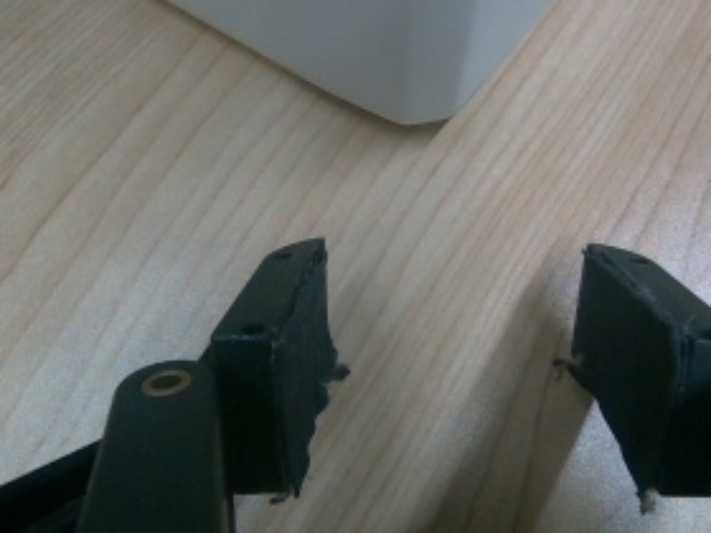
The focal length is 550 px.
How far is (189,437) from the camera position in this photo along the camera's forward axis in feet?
0.194

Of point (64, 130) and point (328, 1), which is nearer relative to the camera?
point (328, 1)

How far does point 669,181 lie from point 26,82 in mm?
148

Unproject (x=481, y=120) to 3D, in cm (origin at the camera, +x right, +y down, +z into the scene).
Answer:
(2.9, -3.3, 12.3)

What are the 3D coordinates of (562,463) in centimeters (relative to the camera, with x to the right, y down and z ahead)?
(3.8, 3.6, 9.8)

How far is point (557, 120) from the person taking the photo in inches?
4.79

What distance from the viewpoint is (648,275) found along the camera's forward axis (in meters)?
0.079

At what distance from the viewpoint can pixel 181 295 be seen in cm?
11.4

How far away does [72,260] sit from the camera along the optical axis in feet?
0.389

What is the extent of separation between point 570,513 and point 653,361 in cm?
4.1

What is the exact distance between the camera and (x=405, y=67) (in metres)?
0.099

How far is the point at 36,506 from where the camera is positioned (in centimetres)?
6.4

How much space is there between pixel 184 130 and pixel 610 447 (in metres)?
0.111

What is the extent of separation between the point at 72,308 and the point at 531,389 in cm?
9.2

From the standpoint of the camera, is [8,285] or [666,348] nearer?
[666,348]

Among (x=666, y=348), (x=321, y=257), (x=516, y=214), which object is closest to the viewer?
(x=666, y=348)

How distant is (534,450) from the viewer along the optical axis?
99 millimetres

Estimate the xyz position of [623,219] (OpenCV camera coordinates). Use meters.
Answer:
(0.057, -0.010, 0.113)

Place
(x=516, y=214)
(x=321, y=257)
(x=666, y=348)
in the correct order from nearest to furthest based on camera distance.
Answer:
(x=666, y=348)
(x=321, y=257)
(x=516, y=214)

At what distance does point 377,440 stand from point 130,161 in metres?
0.080

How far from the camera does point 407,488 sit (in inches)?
3.88

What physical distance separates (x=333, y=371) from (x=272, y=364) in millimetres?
39

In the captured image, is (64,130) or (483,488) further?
(64,130)
